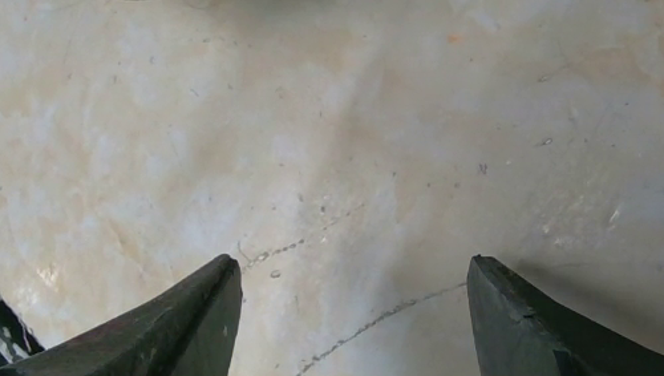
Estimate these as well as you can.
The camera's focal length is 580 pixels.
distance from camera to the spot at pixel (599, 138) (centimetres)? About 14.3 cm from the camera.
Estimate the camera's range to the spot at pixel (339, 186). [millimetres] About 183 mm from the camera.
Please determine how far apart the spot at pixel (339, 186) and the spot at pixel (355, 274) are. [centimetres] roughly 2.8 cm
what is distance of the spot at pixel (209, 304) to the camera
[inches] 4.7 in or so.
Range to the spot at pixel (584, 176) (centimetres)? Estimated at 14.4 cm.
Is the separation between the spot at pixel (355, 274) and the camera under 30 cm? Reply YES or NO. YES
